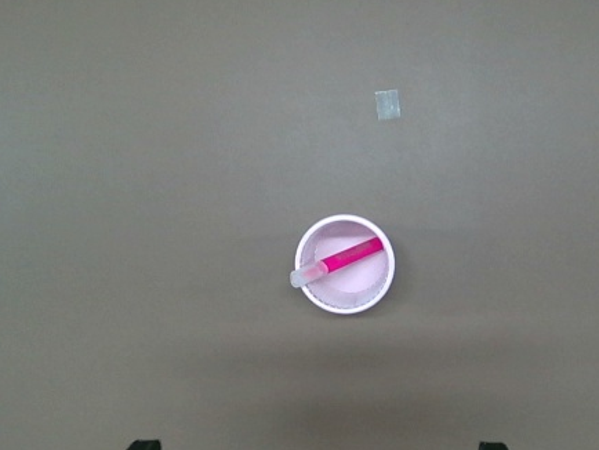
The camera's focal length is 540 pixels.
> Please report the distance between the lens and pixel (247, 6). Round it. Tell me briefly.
It's roughly 0.58 metres from the lens.
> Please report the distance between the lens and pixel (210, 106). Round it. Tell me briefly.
It's roughly 0.59 metres from the lens.
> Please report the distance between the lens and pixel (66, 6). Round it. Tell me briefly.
It's roughly 0.61 metres from the lens.
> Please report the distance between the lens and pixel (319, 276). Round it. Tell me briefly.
It's roughly 0.51 metres from the lens.
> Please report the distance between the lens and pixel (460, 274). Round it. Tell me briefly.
It's roughly 0.56 metres from the lens.
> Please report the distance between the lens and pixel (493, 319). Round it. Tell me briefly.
It's roughly 0.56 metres from the lens.
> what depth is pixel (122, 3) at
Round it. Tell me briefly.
0.60 metres or so.
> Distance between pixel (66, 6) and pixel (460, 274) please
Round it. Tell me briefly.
Best guess: 0.51 metres.
